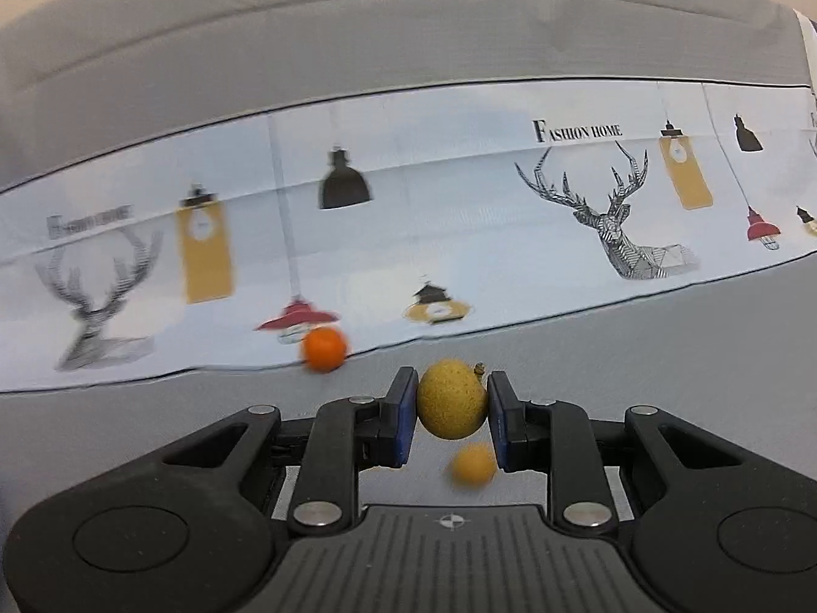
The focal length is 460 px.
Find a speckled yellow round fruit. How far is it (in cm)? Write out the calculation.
Pixel: (452, 406)
Opposite edges: (451, 359), (451, 439)
Size in pixels = 439 - 359 = 80 px
True size ≈ 2.3 cm
Depth = focal length * true size / size in pixels = 460 * 2.3 / 80 = 13.2 cm
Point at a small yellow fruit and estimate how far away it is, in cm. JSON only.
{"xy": [473, 464], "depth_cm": 25.6}
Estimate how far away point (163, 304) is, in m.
0.43
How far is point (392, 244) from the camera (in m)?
0.49
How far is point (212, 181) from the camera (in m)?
0.45
